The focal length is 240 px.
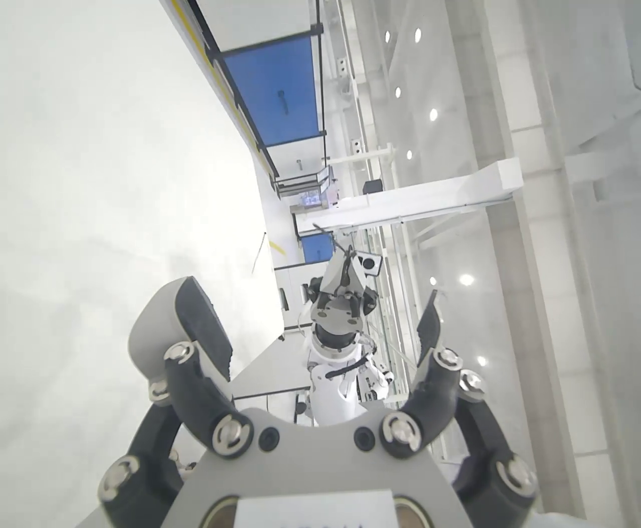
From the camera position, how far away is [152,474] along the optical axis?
0.062 meters

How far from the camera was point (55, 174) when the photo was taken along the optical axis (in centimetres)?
16.0

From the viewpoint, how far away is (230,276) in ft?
1.433

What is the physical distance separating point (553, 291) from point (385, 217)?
6.255 feet

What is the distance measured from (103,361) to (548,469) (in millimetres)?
4427

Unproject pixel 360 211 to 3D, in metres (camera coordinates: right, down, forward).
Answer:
(0.659, -0.921, 3.167)

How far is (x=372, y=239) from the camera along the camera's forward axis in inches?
199.95

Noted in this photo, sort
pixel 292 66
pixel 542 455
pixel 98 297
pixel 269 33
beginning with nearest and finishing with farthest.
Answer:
pixel 98 297 → pixel 269 33 → pixel 292 66 → pixel 542 455

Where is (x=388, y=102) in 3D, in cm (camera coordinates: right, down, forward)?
(146.4, -341.7, 438.0)

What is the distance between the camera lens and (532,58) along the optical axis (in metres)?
2.210

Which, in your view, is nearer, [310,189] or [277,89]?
[277,89]

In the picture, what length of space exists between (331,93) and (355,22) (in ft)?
4.609

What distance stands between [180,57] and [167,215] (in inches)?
11.97

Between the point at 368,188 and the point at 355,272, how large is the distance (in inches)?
148.92

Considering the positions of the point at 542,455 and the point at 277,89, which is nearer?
the point at 277,89

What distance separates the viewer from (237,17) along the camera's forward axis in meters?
1.641

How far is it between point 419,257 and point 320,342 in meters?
4.793

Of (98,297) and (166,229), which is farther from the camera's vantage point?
(166,229)

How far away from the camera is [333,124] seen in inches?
170.30

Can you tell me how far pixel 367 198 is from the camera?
310.7cm

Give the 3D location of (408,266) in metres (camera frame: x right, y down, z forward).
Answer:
(2.011, -0.225, 4.776)

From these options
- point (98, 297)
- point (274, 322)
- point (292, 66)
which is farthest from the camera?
point (292, 66)

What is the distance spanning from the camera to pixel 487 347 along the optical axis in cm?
326.5
